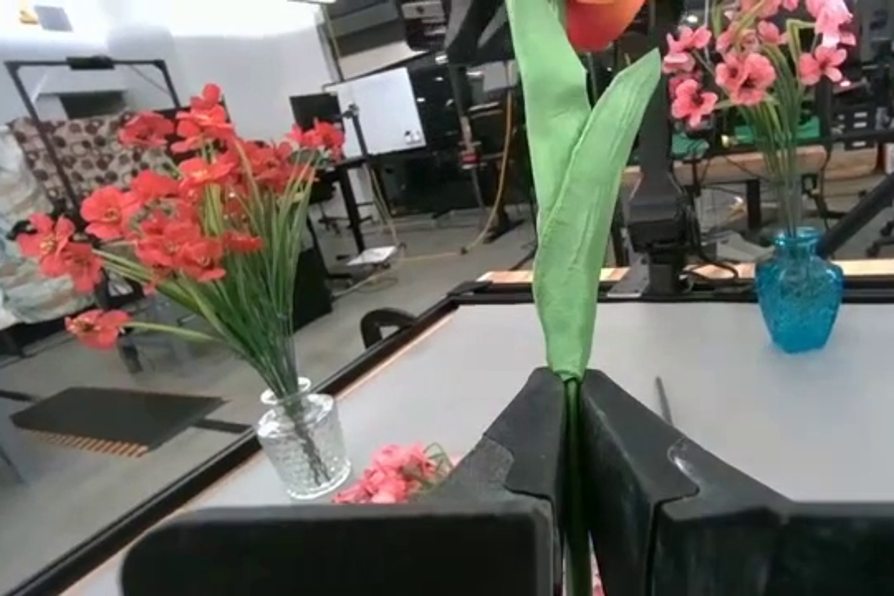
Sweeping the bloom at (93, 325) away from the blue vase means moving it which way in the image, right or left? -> left
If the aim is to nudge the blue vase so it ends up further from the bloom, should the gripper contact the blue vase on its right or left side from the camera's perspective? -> left
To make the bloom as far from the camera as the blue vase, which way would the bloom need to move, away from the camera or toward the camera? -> away from the camera
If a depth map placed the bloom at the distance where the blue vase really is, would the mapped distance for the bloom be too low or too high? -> too high
